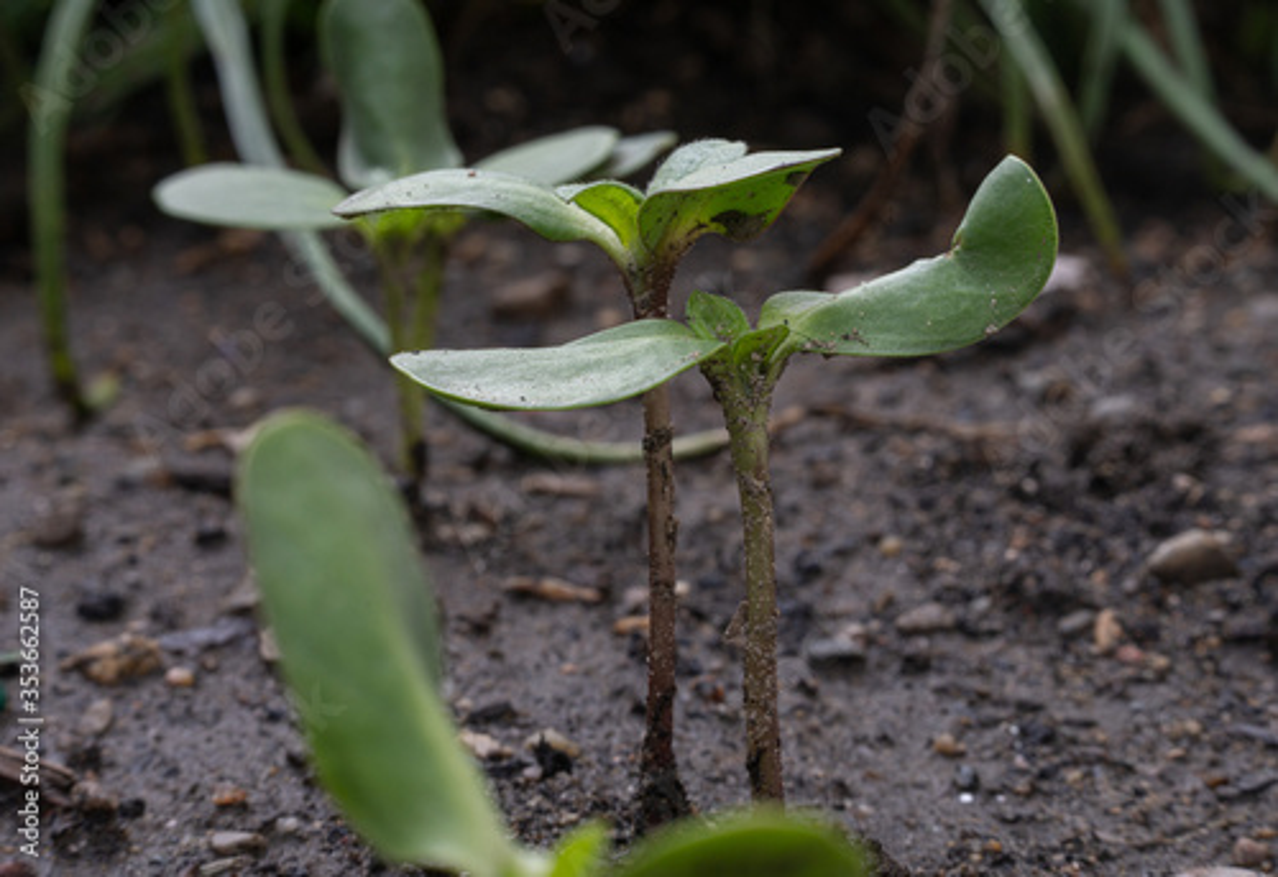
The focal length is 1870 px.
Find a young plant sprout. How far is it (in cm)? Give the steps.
Position in the image: (757, 364)
Edge pixels: (440, 395), (1054, 236)
Apparent span = √((1054 - 440)² + (395 - 236)²) = 634 px
True span ≈ 5.4 cm
Distance from the camera = focal length · true span / apparent span = 1870 · 5.4 / 634 = 15.9 cm
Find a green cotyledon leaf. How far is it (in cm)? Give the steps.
Position in the image: (563, 369)
Edge pixels: (400, 369), (722, 346)
Apparent span = √((722 - 400)² + (369 - 346)²) = 323 px
True span ≈ 2.6 cm
Distance from the camera = focal length · true span / apparent span = 1870 · 2.6 / 323 = 15.1 cm
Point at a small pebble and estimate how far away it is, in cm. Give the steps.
Position in the image: (116, 658)
Edge pixels: (60, 666), (159, 653)
Apparent span = √((159 - 60)² + (666 - 653)²) = 100 px
True span ≈ 1.2 cm
Distance from the camera = focal length · true span / apparent span = 1870 · 1.2 / 100 = 22.4 cm
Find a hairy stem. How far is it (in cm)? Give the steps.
Position in the image: (663, 586)
Edge pixels: (658, 274), (663, 822)
Apparent span = √((663 - 658)² + (822 - 274)²) = 548 px
True span ≈ 5.4 cm
Distance from the camera = focal length · true span / apparent span = 1870 · 5.4 / 548 = 18.4 cm
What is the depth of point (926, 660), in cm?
22.3
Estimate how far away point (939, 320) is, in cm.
15.9
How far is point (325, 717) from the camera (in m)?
0.12
